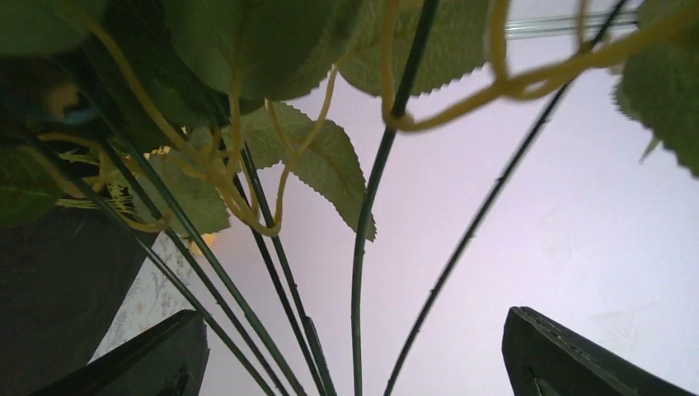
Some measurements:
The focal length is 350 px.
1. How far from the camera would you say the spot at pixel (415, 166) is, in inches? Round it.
27in
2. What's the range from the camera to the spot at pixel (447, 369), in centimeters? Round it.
54cm
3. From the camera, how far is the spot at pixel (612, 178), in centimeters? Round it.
64cm
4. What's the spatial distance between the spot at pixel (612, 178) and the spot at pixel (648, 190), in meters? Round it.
0.06m
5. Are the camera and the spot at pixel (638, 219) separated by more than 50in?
no
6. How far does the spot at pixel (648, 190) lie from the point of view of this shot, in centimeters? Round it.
62cm
